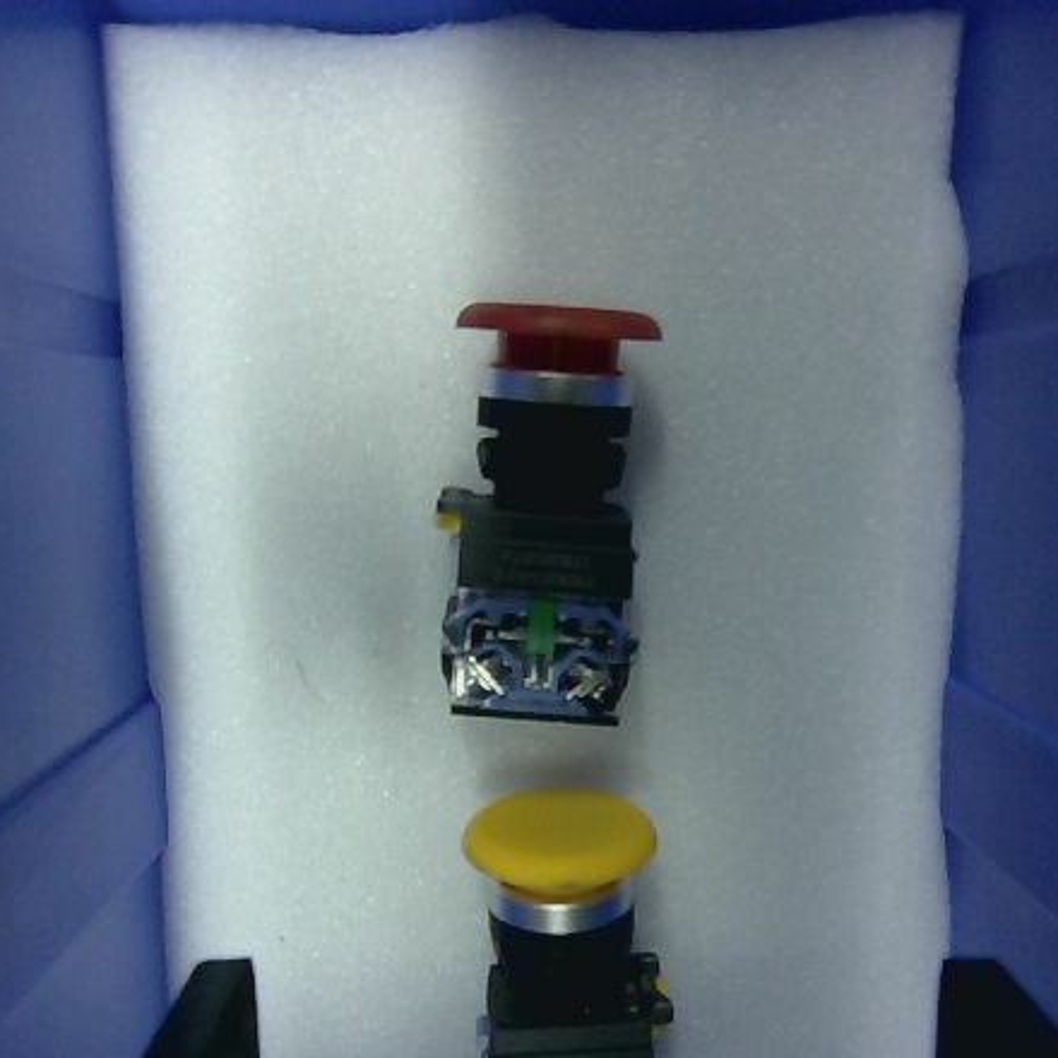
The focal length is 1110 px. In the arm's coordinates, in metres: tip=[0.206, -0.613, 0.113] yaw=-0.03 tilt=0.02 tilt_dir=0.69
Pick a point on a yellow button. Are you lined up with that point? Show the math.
Yellow button: pixel (554, 842)
Spot straight below the gripper: (583, 851)
Error right in the picture ≈ -0.005 m
Error up in the picture ≈ 0.001 m
Picture right, in the arm's axes = (cos(yaw), sin(yaw)) = (cos(-0.03), sin(-0.03)) = (1.000, -0.030)
Picture up, in the arm's axes = (-sin(yaw), cos(yaw)) = (0.030, 1.000)
Move = error right × picture right + error up × picture up = -0.005 × (1.000, -0.030) + 0.001 × (0.030, 1.000) = (-0.005, 0.001) m
New position = tip + move = (0.206, -0.613) + (-0.005, 0.001) = (0.201, -0.612) m
Distance to move = √((-0.005)² + 0.001²) = 0.005 m
Lined up (within 0.02 m)? 0.005 < 0.02, so yes
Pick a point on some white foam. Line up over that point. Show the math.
White foam: pixel (330, 191)
Spot straight below the gripper: (583, 851)
Error right in the picture ≈ -0.047 m
Error up in the picture ≈ 0.131 m
Picture right, in the arm's axes = (cos(yaw), sin(yaw)) = (cos(-0.03), sin(-0.03)) = (1.000, -0.030)
Picture up, in the arm's axes = (-sin(yaw), cos(yaw)) = (0.030, 1.000)
Move = error right × picture right + error up × picture up = -0.047 × (1.000, -0.030) + 0.131 × (0.030, 1.000) = (-0.043, 0.132) m
New position = tip + move = (0.206, -0.613) + (-0.043, 0.132) = (0.163, -0.481) m
Distance to move = √((-0.043)² + 0.132²) = 0.139 m
Lined up already (within 0.02 m)? 0.139 ≥ 0.02, so no
